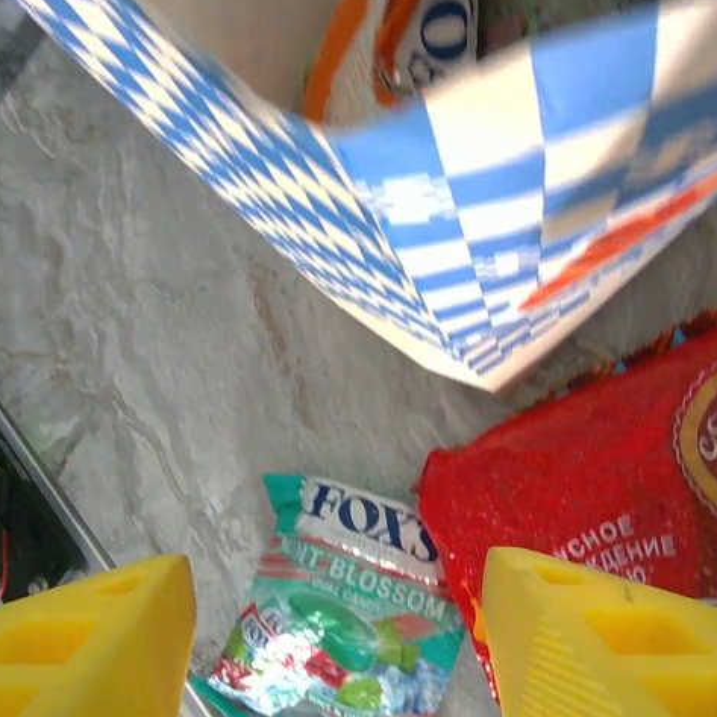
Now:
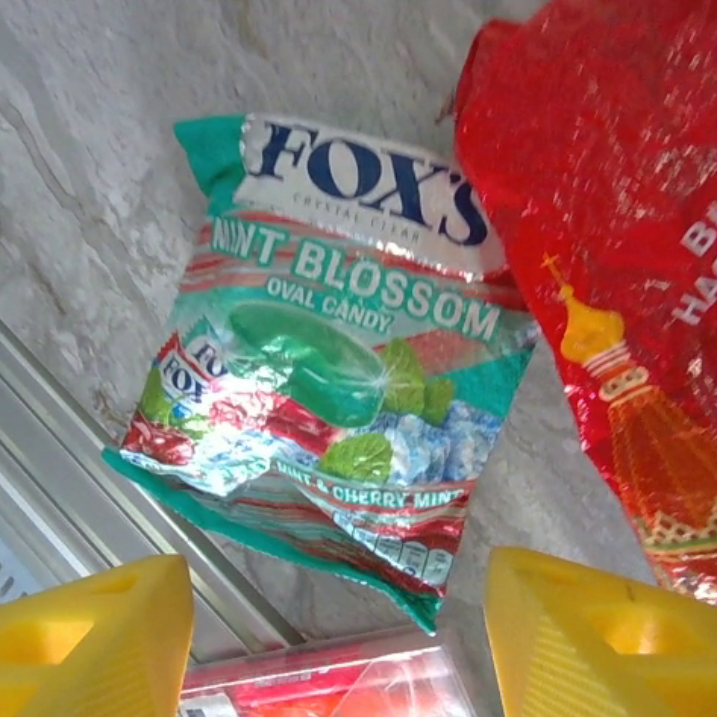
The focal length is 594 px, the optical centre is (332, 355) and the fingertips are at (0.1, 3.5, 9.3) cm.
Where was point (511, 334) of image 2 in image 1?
[452, 617]
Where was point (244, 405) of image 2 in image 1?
[293, 653]
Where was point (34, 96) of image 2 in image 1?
[170, 431]
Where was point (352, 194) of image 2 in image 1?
[362, 530]
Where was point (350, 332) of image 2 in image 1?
[358, 613]
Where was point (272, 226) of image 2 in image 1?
[317, 546]
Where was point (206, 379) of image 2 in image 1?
[272, 635]
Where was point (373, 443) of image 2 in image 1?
[370, 684]
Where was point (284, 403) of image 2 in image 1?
[317, 654]
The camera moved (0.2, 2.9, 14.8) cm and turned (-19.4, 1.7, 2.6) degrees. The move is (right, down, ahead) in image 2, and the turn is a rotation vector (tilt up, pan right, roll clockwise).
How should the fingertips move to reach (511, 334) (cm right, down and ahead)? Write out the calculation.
Match in image 1: (452, 617)
Lens distortion: small
With the camera's turn undone = (452, 617) rotated by (19.4, -1.7, -2.6) degrees = (431, 395)
Shift in x = 431 - 511 = -80 px
Pixels from centre = 431 - 332 = 99 px
Depth = (focal length × move right - pixels from centre × move ahead) / shift = (594 × 0.2 - 99 × 14.8) / (-80) = (118.8 - 1465.2) / (-80) = -1346.4 / (-80) = 16.8 cm
Right of the camera = (x - centre x) × depth / focal length = (511 - 332) × 16.8 / 594 = 5.1 cm
Down from the camera = (y - centre y) × depth / focal length = (334 - 355) × 16.8 / 594 = -0.6 cm
From the fingertips = (right, down, depth) - fingertips = (5.1, -0.6, 16.8) - (0.1, 3.5, 9.3) = (5.0, -4.1, 7.5) cm
Between the fingers? no
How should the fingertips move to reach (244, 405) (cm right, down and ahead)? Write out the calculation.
Match in image 1: (293, 653)
Lens distortion: small
With the camera's turn undone = (293, 653) rotated by (19.4, -1.7, -2.6) degrees = (288, 433)
Shift in x = 288 - 244 = 44 px
Pixels from centre = 288 - 332 = -44 px
Depth = (focal length × move right - pixels from centre × move ahead) / shift = (594 × 0.2 - (-44) × 14.8) / 44 = (118.8 - (-651.2)) / 44 = 770 / 44 = 17.5 cm
Right of the camera = (x - centre x) × depth / focal length = (244 - 332) × 17.5 / 594 = -2.6 cm
Down from the camera = (y - centre y) × depth / focal length = (405 - 355) × 17.5 / 594 = 1.5 cm
From the fingertips = (right, down, depth) - fingertips = (-2.6, 1.5, 17.5) - (0.1, 3.5, 9.3) = (-2.7, -2.0, 8.2) cm
Between the fingers? no
